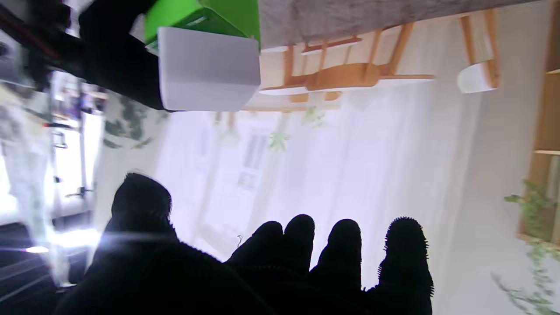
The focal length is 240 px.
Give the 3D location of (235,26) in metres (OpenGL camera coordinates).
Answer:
(-0.024, 0.083, -0.147)

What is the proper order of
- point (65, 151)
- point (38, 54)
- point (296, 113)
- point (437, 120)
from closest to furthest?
point (38, 54), point (437, 120), point (296, 113), point (65, 151)

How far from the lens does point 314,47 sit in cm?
58.8

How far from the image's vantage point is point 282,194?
1.809ft

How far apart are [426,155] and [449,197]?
71 millimetres

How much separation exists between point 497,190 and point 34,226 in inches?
74.41

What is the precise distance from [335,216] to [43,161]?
1.44 meters

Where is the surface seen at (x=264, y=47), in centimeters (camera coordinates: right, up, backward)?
(-2.4, 31.1, -65.3)

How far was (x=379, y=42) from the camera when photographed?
482mm

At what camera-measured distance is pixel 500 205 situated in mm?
320

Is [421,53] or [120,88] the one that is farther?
[421,53]

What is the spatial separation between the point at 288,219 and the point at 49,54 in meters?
0.45

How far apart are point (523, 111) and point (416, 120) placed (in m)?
0.13

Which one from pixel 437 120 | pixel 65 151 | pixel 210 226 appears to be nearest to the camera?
pixel 437 120

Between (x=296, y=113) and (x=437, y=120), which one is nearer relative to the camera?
(x=437, y=120)

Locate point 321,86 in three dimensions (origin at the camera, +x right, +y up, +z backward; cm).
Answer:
(10.9, 17.0, -54.9)

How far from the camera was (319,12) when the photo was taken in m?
0.44

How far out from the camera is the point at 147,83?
190 millimetres

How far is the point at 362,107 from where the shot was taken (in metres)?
0.47

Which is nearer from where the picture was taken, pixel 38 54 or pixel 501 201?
pixel 38 54

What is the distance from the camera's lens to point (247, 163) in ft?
2.15

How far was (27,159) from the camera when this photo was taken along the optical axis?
1.24 metres
